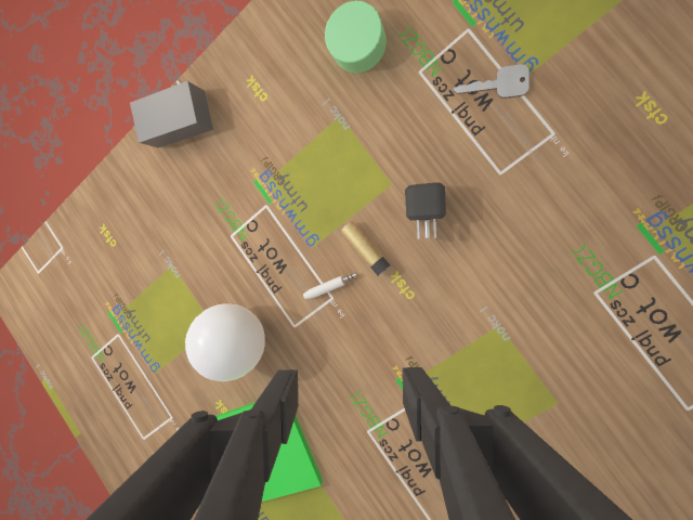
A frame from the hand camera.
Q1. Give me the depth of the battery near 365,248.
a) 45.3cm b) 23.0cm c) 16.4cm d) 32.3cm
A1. d) 32.3cm

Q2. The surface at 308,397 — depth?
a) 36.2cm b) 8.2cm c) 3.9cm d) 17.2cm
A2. a) 36.2cm

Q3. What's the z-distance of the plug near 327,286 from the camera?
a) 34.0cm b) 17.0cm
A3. a) 34.0cm

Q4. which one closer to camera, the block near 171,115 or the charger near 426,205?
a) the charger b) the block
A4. a) the charger

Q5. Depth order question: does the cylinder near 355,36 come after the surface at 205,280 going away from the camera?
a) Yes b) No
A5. b) No

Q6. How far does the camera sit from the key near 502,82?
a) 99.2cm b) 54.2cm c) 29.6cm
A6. c) 29.6cm

